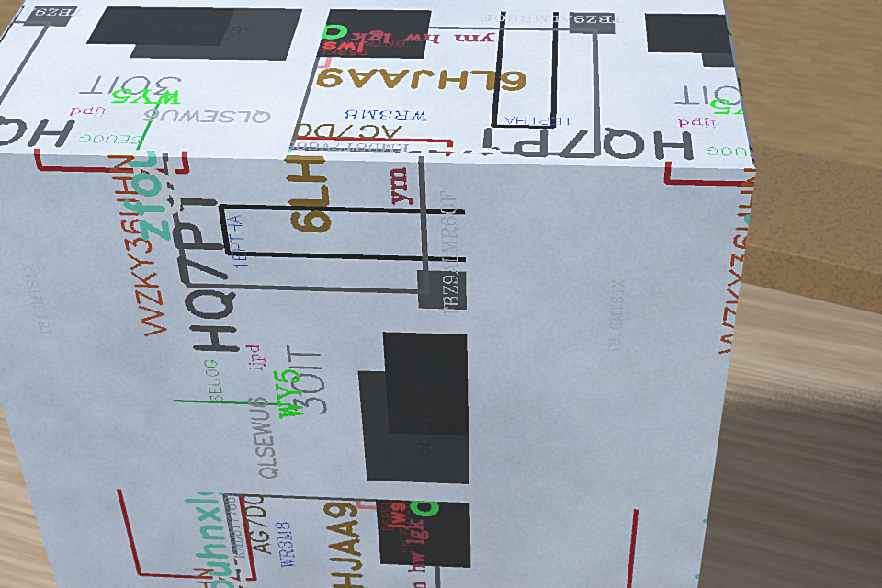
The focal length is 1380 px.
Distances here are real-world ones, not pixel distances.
Q: From pixel <9, 295>, how far is pixel <251, 523>? Answer in a sentence.
A: That's roughly 0.078 m.
Q: Does pixel <485, 443> or pixel <833, 112> sit farther from the camera? Answer in a sentence.
A: Pixel <833, 112> sits farther back.
Q: For my depth test, please say which of pixel <87, 160> and pixel <251, 523> is the farther object. Tell me briefly.
A: Farther: pixel <251, 523>
Q: Depth estimate for pixel <530, 346>, please. Tell me briefly.
A: About 0.279 m.
Q: Is the separation between pixel <9, 295> and the camera under 0.5 m?
A: Yes
Q: Distance of pixel <627, 485> from the lens? Tell me briefly.
A: 0.302 m, roughly.
